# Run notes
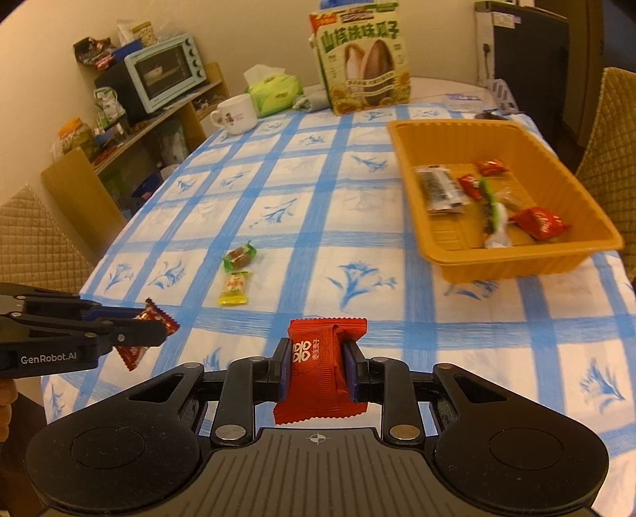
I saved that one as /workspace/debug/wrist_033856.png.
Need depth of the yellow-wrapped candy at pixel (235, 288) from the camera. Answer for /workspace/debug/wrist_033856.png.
30.3 cm
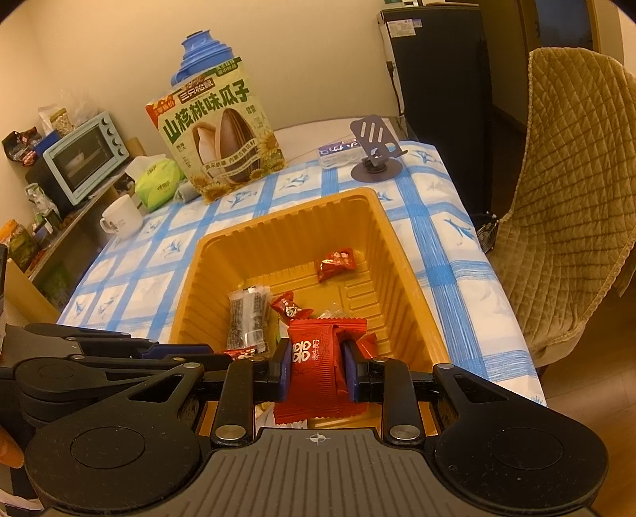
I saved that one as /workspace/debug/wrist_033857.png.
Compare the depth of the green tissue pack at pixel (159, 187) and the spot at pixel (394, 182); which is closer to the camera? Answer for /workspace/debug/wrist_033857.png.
the spot at pixel (394, 182)
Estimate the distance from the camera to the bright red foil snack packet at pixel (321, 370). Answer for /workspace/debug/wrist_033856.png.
12.5 cm
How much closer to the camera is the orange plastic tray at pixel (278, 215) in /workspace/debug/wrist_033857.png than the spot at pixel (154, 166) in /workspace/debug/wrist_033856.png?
101.6 cm
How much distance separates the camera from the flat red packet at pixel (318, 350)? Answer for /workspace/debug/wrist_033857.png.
13.3 cm
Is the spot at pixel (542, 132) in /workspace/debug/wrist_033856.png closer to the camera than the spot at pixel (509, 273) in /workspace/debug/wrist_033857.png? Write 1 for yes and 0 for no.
0
